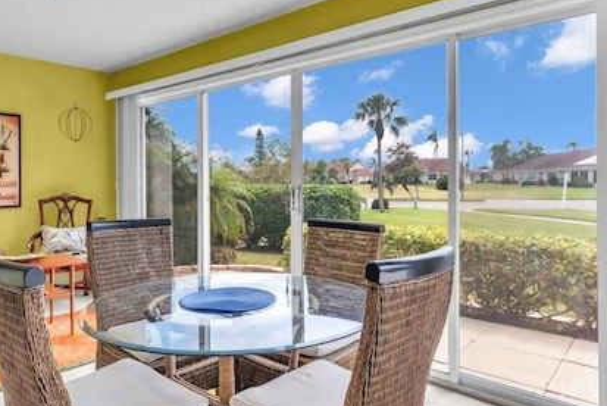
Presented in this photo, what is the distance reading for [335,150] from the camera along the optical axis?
348cm

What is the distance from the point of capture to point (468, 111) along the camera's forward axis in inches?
110

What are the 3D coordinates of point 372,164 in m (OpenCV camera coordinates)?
(0.47, -0.28, 3.29)

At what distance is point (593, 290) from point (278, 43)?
2.54 m

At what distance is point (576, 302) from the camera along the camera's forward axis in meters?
2.57

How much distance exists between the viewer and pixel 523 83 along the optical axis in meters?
2.63

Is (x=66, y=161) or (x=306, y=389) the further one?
(x=66, y=161)

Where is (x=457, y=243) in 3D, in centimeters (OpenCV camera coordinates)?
(89, 23, 283)

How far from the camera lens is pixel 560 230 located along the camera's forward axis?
101 inches

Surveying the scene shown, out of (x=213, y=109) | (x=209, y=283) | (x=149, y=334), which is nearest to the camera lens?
(x=149, y=334)

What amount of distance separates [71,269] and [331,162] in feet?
7.33

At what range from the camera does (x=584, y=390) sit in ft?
8.47

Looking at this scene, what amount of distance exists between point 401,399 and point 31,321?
1035 millimetres

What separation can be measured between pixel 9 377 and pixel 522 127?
259cm

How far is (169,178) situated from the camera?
16.2 feet

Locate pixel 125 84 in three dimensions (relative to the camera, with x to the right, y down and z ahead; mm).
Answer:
(-1997, -1329, 5085)

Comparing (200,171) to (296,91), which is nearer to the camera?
(296,91)

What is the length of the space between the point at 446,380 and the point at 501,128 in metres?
1.50

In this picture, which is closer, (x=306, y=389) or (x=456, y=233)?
(x=306, y=389)

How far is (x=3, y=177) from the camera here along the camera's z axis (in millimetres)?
4481

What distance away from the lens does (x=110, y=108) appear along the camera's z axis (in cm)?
530

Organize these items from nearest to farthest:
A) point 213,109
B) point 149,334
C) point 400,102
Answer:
1. point 149,334
2. point 400,102
3. point 213,109

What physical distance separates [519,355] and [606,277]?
2.73 ft
